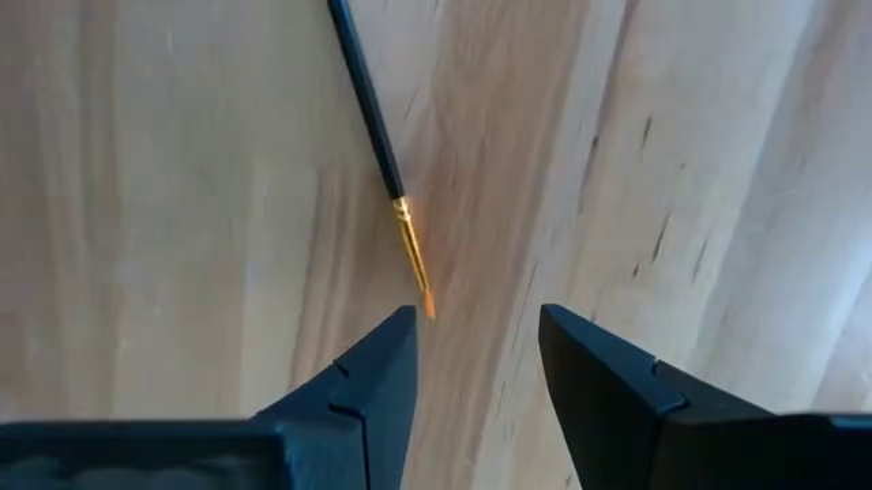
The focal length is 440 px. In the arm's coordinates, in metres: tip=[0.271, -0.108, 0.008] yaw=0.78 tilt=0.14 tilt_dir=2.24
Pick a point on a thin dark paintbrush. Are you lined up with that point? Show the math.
Thin dark paintbrush: at (359, 75)
Where the gripper would land: (480, 294)
Offset right in the image ≈ -0.032 m
Offset up in the image ≈ 0.060 m
Image right, in the arm's axes = (cos(yaw), sin(yaw)) = (cos(0.78), sin(0.78)) = (0.711, 0.703)
Image up, in the arm's axes = (-sin(yaw), cos(yaw)) = (-0.703, 0.711)
Move = offset right × image right + offset up × image up = -0.032 × (0.711, 0.703) + 0.060 × (-0.703, 0.711) = (-0.065, 0.020) m
Target = tip + move = (0.271, -0.108) + (-0.065, 0.020) = (0.206, -0.088) m
Length of the move = √((-0.065)² + 0.020²) = 0.068 m
Lined up (within 0.02 m)? 0.068 ≥ 0.02, so no
